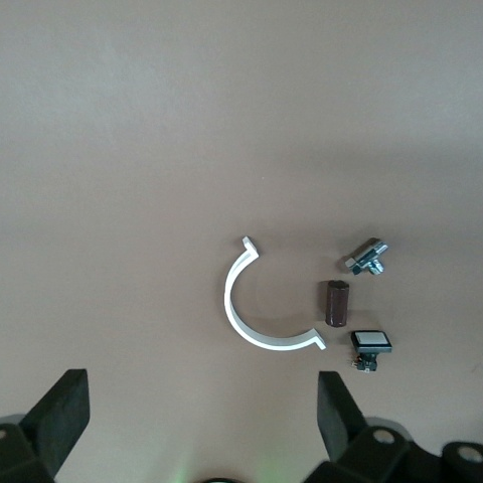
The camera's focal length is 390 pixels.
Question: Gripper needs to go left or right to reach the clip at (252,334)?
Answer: right

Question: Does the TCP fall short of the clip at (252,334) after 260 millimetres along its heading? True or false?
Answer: true

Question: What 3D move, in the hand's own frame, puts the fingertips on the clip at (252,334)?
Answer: right 45 millimetres / down 103 millimetres / forward 398 millimetres

